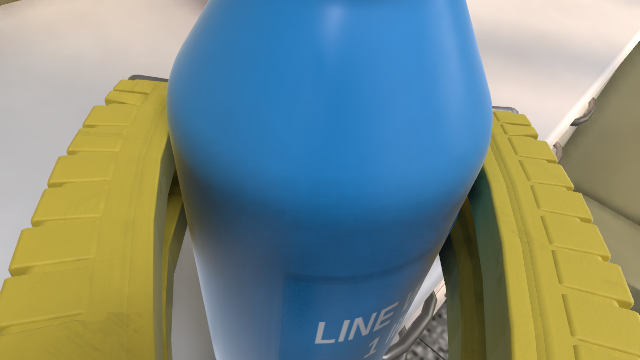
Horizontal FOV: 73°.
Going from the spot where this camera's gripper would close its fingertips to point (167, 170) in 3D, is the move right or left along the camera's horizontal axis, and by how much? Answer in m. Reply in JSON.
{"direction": "left", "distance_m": 0.039}

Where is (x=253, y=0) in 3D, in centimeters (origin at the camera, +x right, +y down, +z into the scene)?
(-1.3, -3.4, 8.3)

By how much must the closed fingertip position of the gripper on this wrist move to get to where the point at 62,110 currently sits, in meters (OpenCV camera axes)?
(-0.239, -0.056, 0.252)

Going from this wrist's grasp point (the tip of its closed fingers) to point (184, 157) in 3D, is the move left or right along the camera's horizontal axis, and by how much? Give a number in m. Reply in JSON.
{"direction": "left", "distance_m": 0.032}

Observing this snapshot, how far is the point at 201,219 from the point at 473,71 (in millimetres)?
75

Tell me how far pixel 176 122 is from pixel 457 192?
6.6 centimetres

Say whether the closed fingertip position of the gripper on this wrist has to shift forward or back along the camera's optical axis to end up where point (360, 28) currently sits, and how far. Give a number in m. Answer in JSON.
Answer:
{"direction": "back", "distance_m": 0.069}

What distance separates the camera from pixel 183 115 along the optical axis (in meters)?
0.096

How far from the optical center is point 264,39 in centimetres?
8.2

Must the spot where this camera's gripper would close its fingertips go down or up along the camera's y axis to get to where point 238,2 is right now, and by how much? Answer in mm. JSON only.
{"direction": "up", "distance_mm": 27}

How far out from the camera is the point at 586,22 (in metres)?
0.641

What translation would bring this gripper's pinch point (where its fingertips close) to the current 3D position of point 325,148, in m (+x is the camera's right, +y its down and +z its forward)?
(0.001, 0.002, -0.063)

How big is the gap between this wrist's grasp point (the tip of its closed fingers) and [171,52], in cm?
39.8

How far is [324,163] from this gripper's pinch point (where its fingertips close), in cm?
6.3

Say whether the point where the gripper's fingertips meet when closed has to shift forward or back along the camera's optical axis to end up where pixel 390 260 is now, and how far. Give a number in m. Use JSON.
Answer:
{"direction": "back", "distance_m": 0.041}

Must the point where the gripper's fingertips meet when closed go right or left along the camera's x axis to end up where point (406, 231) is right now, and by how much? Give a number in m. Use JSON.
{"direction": "right", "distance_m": 0.019}

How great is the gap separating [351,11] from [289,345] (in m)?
0.102

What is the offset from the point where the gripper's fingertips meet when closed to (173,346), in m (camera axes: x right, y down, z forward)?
(-0.090, 0.110, 0.116)

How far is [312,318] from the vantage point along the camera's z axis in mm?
121

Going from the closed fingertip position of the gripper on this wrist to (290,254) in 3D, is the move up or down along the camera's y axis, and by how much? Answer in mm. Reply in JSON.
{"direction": "down", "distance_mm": 26}
